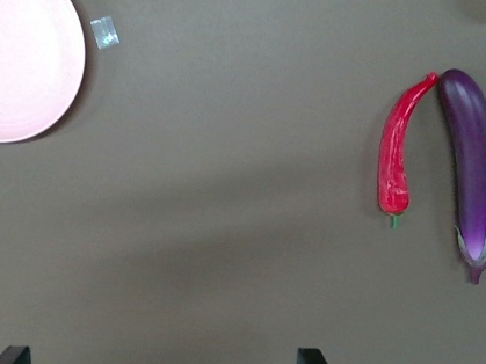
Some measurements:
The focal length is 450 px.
Which image half, left or right, should the arm drop a lid in so it shares a side with the eggplant seen at column 464, row 104?
Answer: right
With the camera's rightward direction counted as positive, is the sideways correction the gripper needs to line up with the eggplant seen at column 464, row 104 negative or positive?
Answer: positive
